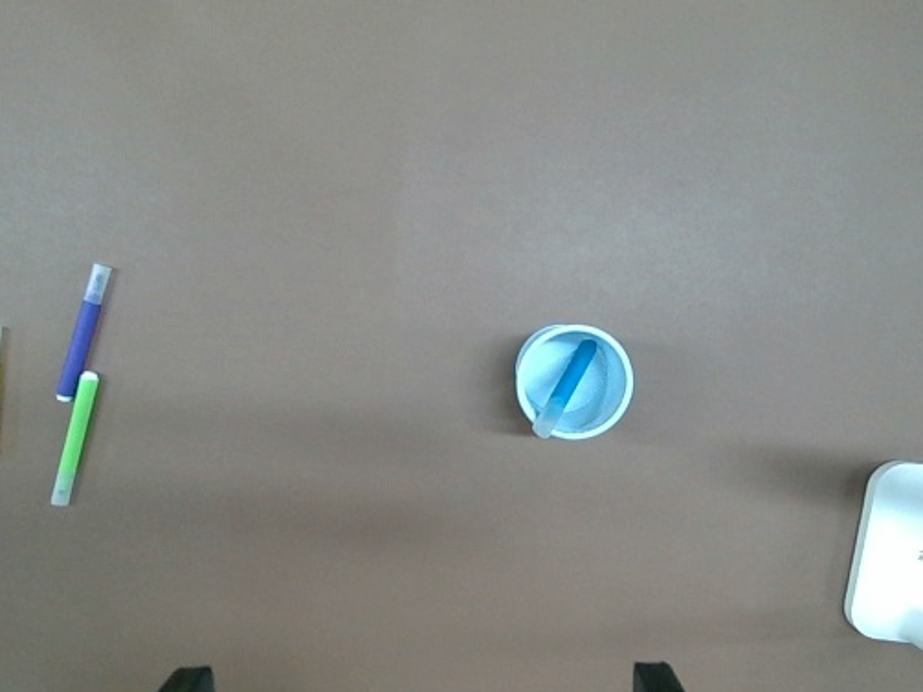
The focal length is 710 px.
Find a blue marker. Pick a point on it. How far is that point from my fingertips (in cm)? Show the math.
Where the fingertips would meet: at (425, 676), depth ≈ 16.4 cm
Blue marker: at (90, 309), depth ≈ 64.1 cm
Ahead = object depth − fingertip depth = 64.1 − 16.4 = 47.7 cm
Right of the fingertips ≈ -33.6 cm
Down from the fingertips ≈ -15.8 cm
Total distance = √(ahead² + right² + down²) = √(47.7² + (-33.6)² + (-15.8)²) = 60.4 cm
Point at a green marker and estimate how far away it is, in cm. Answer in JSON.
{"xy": [87, 388], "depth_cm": 65.1}
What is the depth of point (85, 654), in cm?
70.2
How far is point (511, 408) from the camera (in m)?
0.655
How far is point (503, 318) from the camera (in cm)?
64.4
